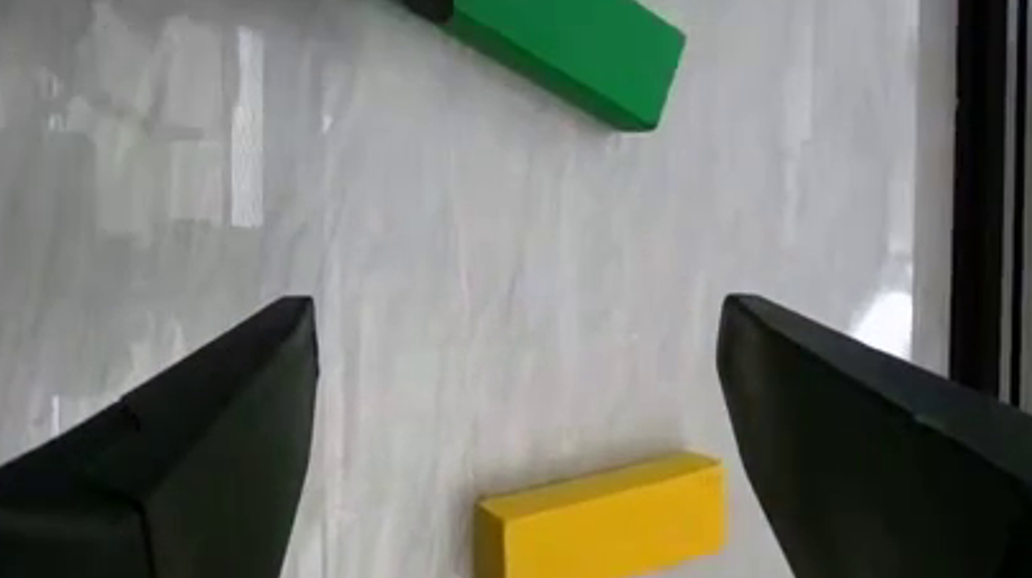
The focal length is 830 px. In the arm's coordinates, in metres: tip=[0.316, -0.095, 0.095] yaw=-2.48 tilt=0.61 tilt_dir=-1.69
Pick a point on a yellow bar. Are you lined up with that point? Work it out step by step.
Yellow bar: pixel (602, 523)
Going straight down, the gripper lands at: (294, 299)
Offset right in the picture ≈ 0.082 m
Offset up in the picture ≈ -0.062 m
Picture right, in the arm's axes = (cos(yaw), sin(yaw)) = (cos(-2.48), sin(-2.48)) = (-0.789, -0.614)
Picture up, in the arm's axes = (-sin(yaw), cos(yaw)) = (0.614, -0.789)
Move = offset right × picture right + offset up × picture up = 0.082 × (-0.789, -0.614) + (-0.062) × (0.614, -0.789) = (-0.103, -0.001) m
Goal = tip + move = (0.316, -0.095) + (-0.103, -0.001) = (0.213, -0.096) m
Length of the move = √((-0.103)² + (-0.001)²) = 0.103 m
Lined up (within 0.02 m)? 0.103 ≥ 0.02, so no
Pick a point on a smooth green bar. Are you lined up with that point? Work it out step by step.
Smooth green bar: pixel (561, 29)
Going straight down, the gripper lands at: (294, 299)
Offset right in the picture ≈ 0.065 m
Offset up in the picture ≈ 0.069 m
Picture right, in the arm's axes = (cos(yaw), sin(yaw)) = (cos(-2.48), sin(-2.48)) = (-0.789, -0.614)
Picture up, in the arm's axes = (-sin(yaw), cos(yaw)) = (0.614, -0.789)
Move = offset right × picture right + offset up × picture up = 0.065 × (-0.789, -0.614) + 0.069 × (0.614, -0.789) = (-0.009, -0.094) m
Goal = tip + move = (0.316, -0.095) + (-0.009, -0.094) = (0.307, -0.189) m
Length of the move = √((-0.009)² + (-0.094)²) = 0.094 m
Lined up (within 0.02 m)? 0.094 ≥ 0.02, so no
